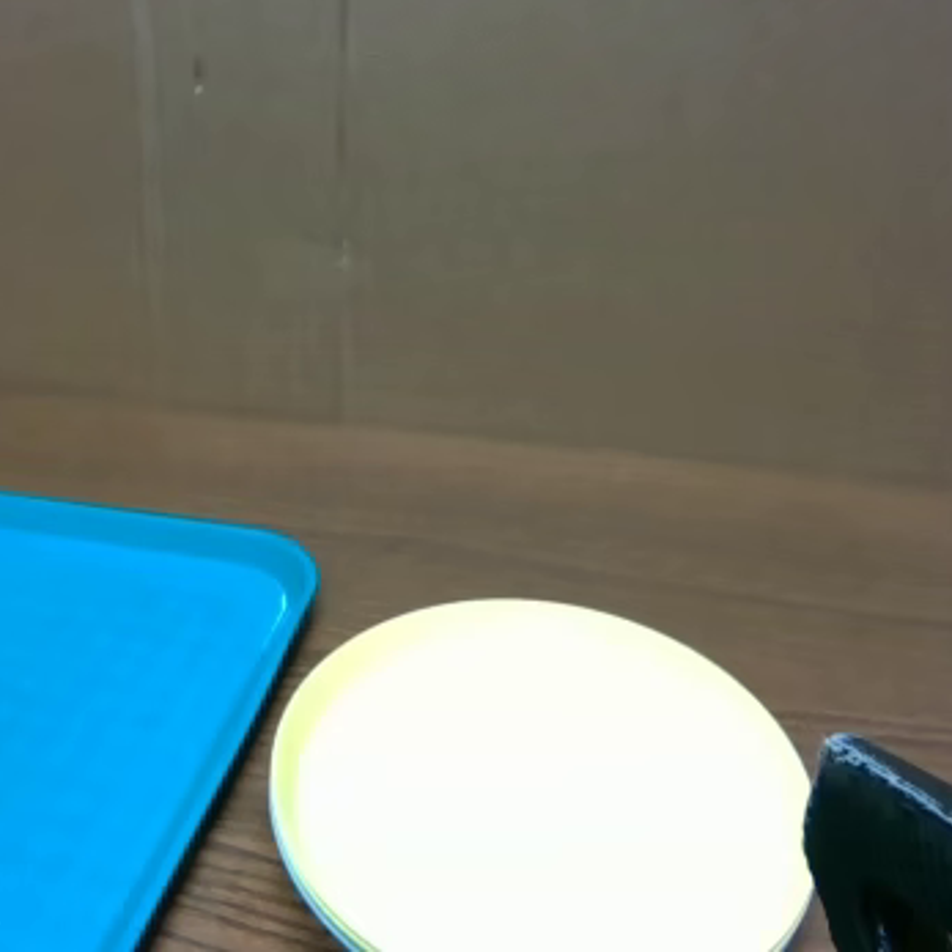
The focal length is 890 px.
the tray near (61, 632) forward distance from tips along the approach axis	27.2 centimeters
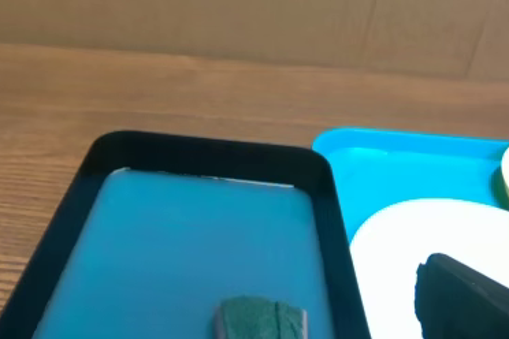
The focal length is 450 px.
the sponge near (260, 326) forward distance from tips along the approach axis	9.0 centimeters
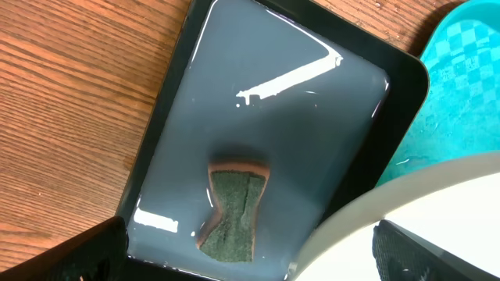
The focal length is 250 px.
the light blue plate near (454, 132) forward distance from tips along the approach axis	16.0 centimeters
